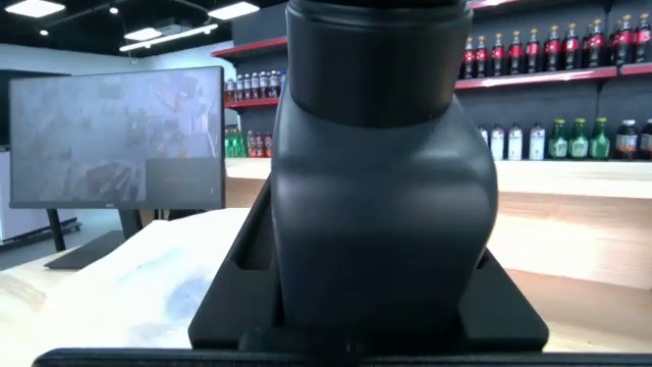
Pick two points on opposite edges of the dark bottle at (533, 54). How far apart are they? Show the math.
Physical span ≈ 19.9 cm
Endpoints: (533, 29), (533, 72)
Span in pixels = 72 - 29 = 43 px
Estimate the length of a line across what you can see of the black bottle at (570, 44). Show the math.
Physical span ≈ 19.2 cm
Endpoints: (568, 26), (573, 68)
Span in pixels = sqrt((573 - 568)^2 + (68 - 26)^2) = 42 px
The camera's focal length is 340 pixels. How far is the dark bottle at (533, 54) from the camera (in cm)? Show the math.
Depth = focal length * physical span / span in pixels = 340 * 19.9 / 43 = 157.3 cm
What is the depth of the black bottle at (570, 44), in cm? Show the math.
Depth = focal length * physical span / span in pixels = 340 * 19.2 / 42 = 155.4 cm
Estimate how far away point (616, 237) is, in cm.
46.3
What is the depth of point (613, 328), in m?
0.403
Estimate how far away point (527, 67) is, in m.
1.588
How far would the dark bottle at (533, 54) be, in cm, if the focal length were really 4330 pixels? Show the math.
Depth = focal length * physical span / span in pixels = 4330 * 19.9 / 43 = 2003.9 cm
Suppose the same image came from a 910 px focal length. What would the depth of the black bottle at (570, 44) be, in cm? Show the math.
Depth = focal length * physical span / span in pixels = 910 * 19.2 / 42 = 416.0 cm
